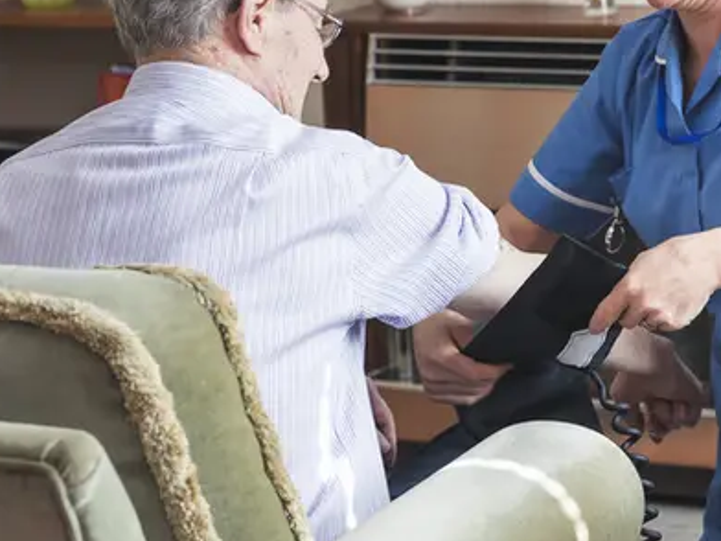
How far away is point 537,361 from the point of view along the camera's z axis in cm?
218

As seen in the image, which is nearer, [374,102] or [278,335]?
[278,335]

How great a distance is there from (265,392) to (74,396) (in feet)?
1.18

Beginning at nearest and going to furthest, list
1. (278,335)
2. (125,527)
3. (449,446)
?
(125,527), (278,335), (449,446)

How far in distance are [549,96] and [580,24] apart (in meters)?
0.16

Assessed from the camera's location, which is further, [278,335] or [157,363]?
[278,335]

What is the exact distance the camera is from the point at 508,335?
214 cm

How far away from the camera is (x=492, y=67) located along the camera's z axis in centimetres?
383

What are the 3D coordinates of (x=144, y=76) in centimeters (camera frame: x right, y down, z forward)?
(-21, -19, 200)

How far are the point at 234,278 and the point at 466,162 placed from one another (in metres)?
2.08

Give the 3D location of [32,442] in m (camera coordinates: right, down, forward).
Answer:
(-0.23, 0.12, 1.47)

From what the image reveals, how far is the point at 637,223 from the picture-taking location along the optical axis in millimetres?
2315

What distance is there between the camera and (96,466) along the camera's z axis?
1.46 m

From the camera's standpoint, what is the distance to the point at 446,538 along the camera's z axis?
5.92 ft

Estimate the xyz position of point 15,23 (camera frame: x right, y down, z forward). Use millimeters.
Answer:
(-764, -552, 4576)

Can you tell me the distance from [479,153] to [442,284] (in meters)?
1.88

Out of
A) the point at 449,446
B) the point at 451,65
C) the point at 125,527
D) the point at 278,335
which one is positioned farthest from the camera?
the point at 451,65

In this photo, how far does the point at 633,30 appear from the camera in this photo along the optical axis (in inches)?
93.6

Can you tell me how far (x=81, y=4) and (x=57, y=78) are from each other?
0.43m

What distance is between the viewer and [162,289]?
1553mm

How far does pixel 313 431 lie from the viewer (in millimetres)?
1909

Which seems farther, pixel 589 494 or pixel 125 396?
pixel 589 494

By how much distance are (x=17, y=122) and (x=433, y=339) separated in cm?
311
